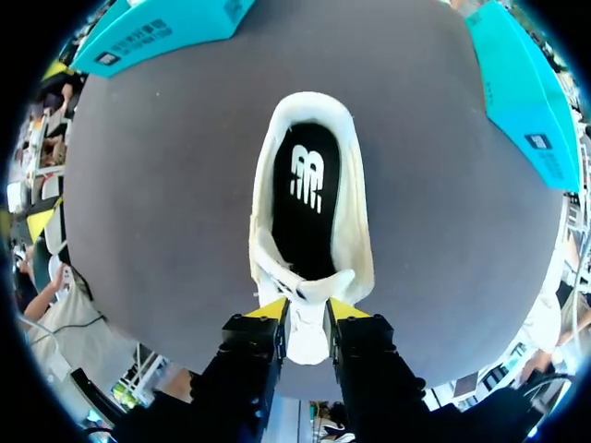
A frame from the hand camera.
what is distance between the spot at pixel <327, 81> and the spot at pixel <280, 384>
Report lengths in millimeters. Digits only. 510
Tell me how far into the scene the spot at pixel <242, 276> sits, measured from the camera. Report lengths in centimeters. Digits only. 23.5
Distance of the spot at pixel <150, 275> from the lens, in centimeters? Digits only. 24.0
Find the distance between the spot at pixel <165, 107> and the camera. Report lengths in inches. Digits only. 7.1
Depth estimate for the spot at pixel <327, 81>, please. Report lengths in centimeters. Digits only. 18.0
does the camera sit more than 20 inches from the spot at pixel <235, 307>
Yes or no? No.
